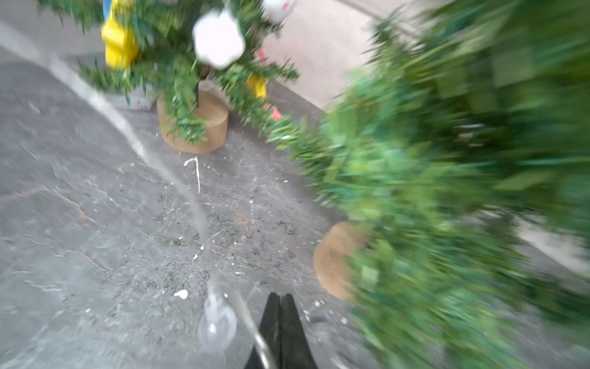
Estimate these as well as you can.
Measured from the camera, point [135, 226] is 9.6 inches away.
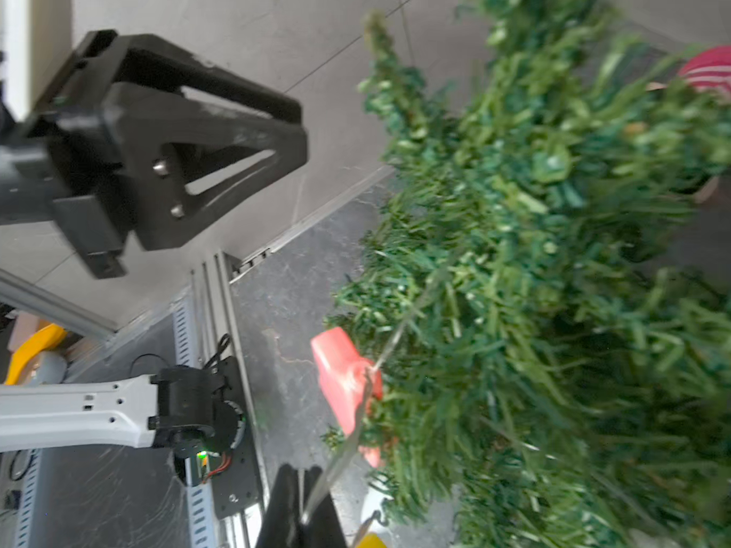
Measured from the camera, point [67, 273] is 21.7 inches away.
